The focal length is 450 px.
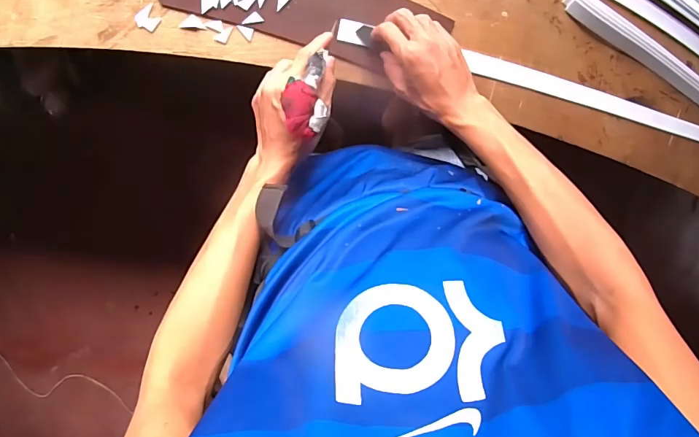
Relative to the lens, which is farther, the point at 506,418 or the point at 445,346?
the point at 445,346

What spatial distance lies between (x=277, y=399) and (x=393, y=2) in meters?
0.446

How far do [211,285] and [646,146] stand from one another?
636 millimetres

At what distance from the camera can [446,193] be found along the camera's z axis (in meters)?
0.380

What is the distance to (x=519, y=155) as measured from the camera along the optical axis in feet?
1.302

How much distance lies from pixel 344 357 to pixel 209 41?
41.0 centimetres

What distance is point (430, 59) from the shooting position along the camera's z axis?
42.1cm

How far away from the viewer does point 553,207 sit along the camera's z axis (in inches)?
14.40

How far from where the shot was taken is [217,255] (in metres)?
0.396

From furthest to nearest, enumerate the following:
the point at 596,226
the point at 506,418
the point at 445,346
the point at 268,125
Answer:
1. the point at 268,125
2. the point at 596,226
3. the point at 445,346
4. the point at 506,418

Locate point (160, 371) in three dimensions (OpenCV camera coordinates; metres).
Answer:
(-0.155, 0.124, 0.330)

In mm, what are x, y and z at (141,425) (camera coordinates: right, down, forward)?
(-152, 151, 279)

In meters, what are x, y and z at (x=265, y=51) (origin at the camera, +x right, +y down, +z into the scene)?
(-0.098, -0.200, 0.504)

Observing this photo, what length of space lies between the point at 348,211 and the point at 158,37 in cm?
33.3

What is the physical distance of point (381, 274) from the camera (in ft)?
0.967

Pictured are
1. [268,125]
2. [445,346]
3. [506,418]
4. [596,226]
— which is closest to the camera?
[506,418]

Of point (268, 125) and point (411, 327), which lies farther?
point (268, 125)

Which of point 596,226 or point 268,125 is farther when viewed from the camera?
point 268,125

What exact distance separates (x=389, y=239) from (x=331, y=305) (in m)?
0.069

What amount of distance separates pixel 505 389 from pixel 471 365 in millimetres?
27

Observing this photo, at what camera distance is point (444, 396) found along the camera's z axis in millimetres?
230

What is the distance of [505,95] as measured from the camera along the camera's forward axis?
0.539 meters

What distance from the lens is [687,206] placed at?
1.542 metres
